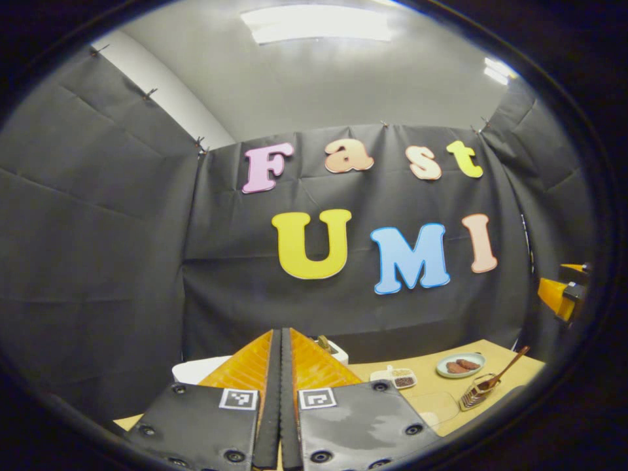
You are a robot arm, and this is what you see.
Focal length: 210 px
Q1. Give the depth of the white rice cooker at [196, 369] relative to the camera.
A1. 27.6 cm

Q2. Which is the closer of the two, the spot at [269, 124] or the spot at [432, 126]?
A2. The spot at [432, 126]

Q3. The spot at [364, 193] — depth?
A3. 96.6 cm

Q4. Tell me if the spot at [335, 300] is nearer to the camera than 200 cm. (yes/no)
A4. Yes

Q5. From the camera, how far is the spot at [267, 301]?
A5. 85.4 cm

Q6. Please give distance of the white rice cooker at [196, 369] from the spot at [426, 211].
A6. 107.5 cm

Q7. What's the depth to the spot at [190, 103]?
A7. 169.1 cm

